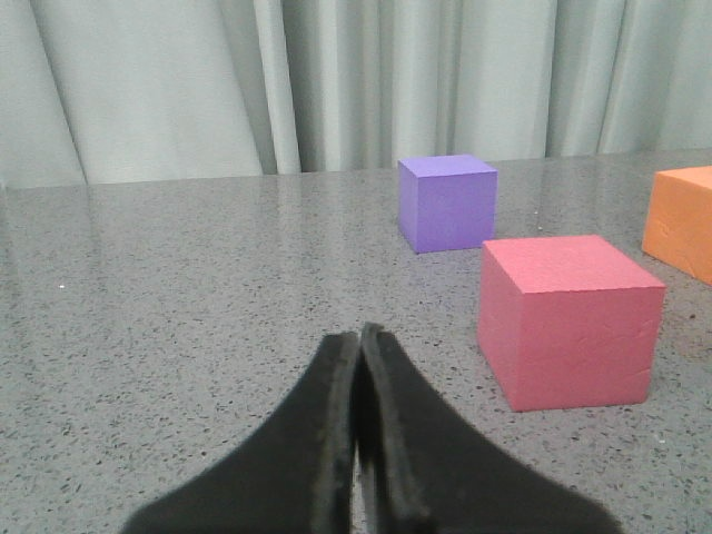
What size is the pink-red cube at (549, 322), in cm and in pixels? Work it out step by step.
Physical span ≈ 8.6 cm
Opposite edges: (477, 326), (660, 318)
Span in the image = √((660 − 477)² + (326 − 318)²) = 183 px
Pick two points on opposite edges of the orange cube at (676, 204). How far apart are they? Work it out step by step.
Physical span ≈ 6.6 cm
Opposite edges: (676, 169), (676, 267)
Span in the image = 267 − 169 = 98 px
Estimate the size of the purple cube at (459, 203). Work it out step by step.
Physical span ≈ 7.6 cm
Opposite edges: (399, 203), (495, 203)
Span in the image = 495 − 399 = 96 px
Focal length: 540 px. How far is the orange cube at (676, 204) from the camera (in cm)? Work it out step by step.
Depth = focal length × physical span / span in the image = 540 × 6.6 / 98 = 36.4 cm
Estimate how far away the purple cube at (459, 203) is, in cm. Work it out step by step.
Depth = focal length × physical span / span in the image = 540 × 7.6 / 96 = 42.8 cm
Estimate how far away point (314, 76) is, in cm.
64.1
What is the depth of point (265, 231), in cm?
46.6
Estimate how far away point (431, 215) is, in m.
0.401
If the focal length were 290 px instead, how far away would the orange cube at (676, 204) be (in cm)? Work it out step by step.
Depth = focal length × physical span / span in the image = 290 × 6.6 / 98 = 19.5 cm
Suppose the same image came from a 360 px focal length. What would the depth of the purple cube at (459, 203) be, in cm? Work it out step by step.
Depth = focal length × physical span / span in the image = 360 × 7.6 / 96 = 28.5 cm
